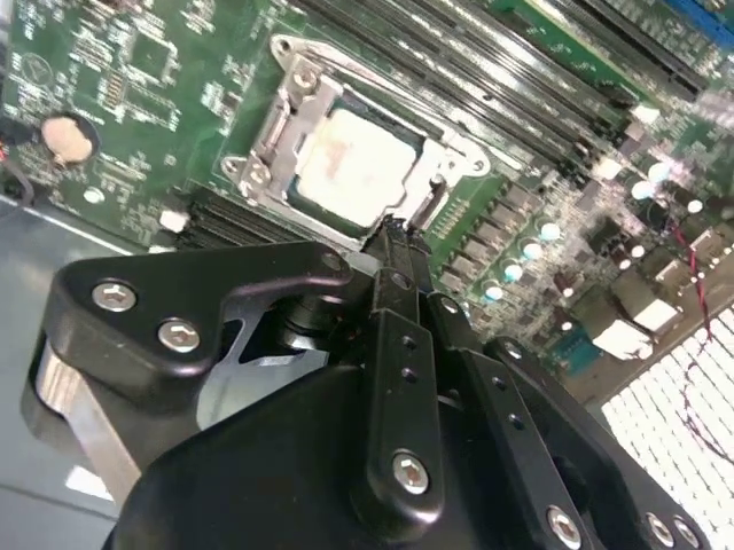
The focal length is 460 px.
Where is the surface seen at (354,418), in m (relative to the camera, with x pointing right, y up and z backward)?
(-0.002, -0.024, -0.075)

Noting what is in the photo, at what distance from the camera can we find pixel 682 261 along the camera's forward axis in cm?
20.6

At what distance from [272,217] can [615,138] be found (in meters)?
0.149

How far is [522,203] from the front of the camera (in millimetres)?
203

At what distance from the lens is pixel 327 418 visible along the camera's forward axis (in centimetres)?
7.3

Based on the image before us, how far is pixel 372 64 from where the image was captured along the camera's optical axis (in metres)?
0.177

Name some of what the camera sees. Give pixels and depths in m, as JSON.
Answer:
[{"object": "locking lever", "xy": [427, 205], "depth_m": 0.204}, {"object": "cpu cover", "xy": [266, 128], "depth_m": 0.188}]

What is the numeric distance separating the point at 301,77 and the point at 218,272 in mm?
117

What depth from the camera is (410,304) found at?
0.116 meters

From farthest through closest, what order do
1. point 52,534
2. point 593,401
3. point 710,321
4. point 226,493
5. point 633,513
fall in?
point 593,401 → point 710,321 → point 52,534 → point 633,513 → point 226,493

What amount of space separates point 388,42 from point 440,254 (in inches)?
3.88

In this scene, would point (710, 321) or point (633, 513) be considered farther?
point (710, 321)

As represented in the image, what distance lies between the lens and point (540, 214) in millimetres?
211

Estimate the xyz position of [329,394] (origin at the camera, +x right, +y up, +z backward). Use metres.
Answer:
(-0.006, -0.021, -0.078)

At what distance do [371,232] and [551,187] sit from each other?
83 millimetres

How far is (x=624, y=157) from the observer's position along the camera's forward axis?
17.7cm

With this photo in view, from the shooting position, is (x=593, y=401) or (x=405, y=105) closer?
(x=405, y=105)

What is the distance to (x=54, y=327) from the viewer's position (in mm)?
66
